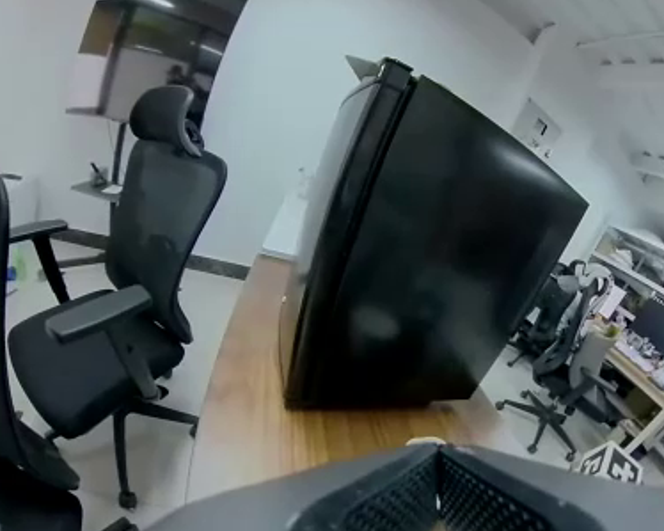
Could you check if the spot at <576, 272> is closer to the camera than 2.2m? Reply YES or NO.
YES
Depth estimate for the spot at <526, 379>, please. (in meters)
~1.82m
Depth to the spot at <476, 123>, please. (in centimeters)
~26cm
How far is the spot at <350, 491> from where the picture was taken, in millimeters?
~63mm
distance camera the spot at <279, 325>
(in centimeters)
~60cm
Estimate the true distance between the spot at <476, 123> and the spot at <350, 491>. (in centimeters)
~34cm
